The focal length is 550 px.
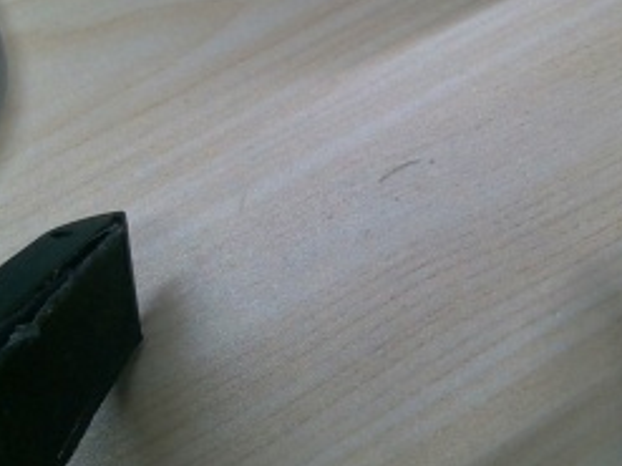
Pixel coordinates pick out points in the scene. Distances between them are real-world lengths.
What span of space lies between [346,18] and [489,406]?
0.302 ft

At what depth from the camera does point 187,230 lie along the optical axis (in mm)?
110

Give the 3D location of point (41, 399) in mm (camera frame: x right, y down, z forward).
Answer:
(-32, 20, 68)

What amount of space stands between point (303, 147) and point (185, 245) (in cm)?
3.2

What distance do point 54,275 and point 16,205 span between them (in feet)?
0.172

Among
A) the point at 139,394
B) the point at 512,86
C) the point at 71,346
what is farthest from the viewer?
the point at 512,86

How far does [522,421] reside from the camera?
0.091m

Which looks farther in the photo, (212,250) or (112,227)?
(212,250)

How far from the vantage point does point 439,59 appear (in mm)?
123

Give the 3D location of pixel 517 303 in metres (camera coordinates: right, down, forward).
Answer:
(0.038, 0.013, 0.099)

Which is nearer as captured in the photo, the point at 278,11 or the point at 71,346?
the point at 71,346

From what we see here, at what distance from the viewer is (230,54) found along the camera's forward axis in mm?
127

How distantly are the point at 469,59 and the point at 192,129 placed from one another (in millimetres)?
65

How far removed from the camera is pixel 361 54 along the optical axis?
0.125m

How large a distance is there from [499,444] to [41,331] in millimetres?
71

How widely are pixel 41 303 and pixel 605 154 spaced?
0.106 metres

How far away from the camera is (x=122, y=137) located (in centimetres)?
12.0

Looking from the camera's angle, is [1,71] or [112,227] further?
[1,71]

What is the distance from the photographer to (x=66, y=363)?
7.2 centimetres

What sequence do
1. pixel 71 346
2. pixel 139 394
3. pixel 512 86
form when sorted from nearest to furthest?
pixel 71 346 < pixel 139 394 < pixel 512 86

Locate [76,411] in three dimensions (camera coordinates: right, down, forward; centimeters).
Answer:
(-3.1, 2.3, 7.4)

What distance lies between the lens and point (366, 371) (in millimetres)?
97

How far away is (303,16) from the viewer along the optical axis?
0.131 m
